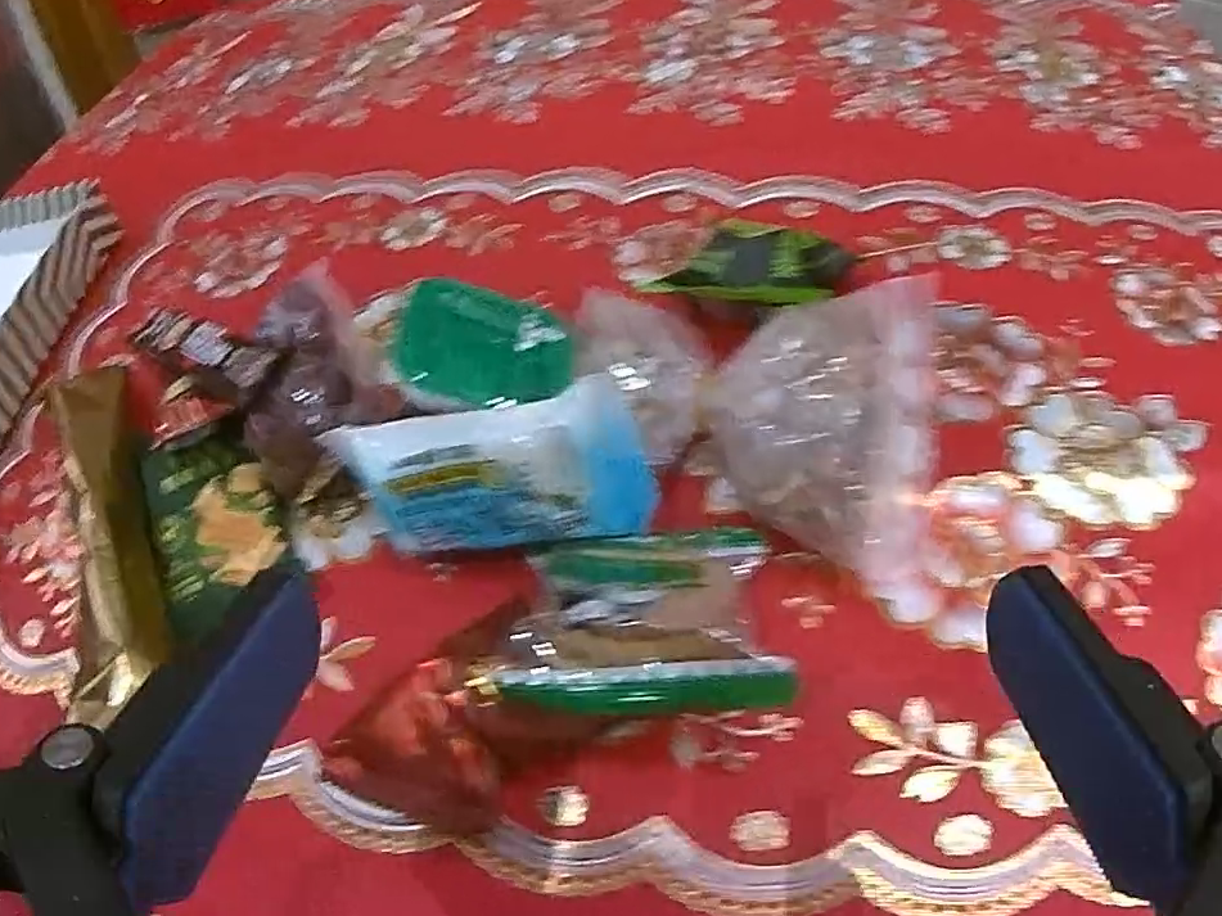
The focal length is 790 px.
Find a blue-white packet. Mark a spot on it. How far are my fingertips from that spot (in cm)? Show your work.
Where the fingertips would meet: pixel (655, 562), depth ≈ 12.9 cm
Blue-white packet: pixel (558, 468), depth ≈ 19.7 cm
Ahead = object depth - fingertip depth = 19.7 - 12.9 = 6.8 cm
Right of the fingertips ≈ -2.4 cm
Down from the fingertips ≈ -0.5 cm
Distance = √(ahead² + right² + down²) = √(6.8² + (-2.4)² + (-0.5)²) = 7.2 cm
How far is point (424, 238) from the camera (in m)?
0.33
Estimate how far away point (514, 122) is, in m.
0.39
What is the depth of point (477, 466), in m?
0.20
